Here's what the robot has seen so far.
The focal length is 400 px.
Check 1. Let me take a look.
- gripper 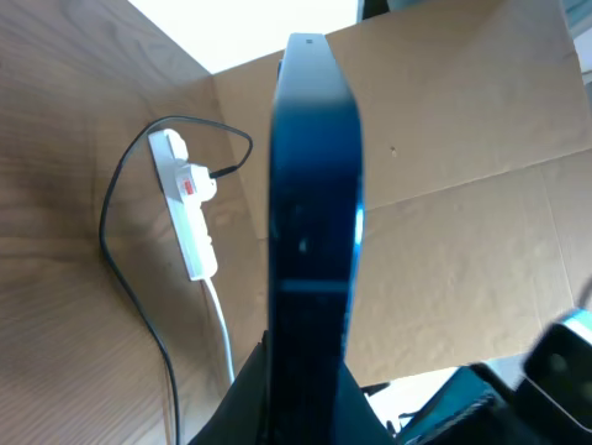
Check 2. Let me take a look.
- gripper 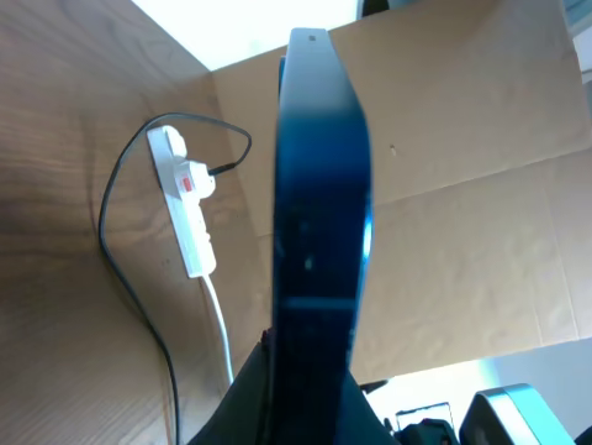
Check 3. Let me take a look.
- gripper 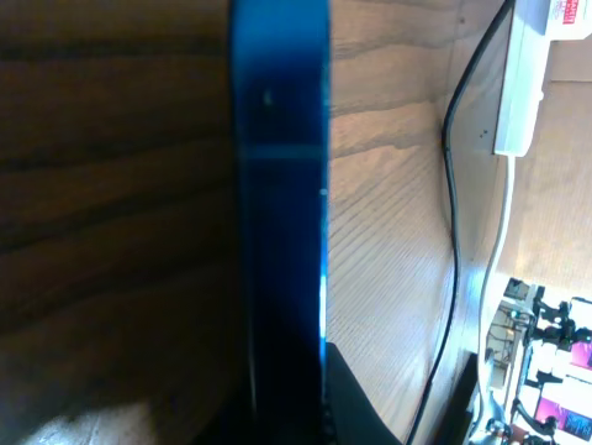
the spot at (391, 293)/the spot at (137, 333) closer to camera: The spot at (137, 333)
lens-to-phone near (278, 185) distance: 5.3 cm
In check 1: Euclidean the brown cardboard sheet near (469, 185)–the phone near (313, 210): 89.5 cm
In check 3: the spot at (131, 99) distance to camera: 7.4 cm
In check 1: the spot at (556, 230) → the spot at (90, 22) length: 90.9 cm
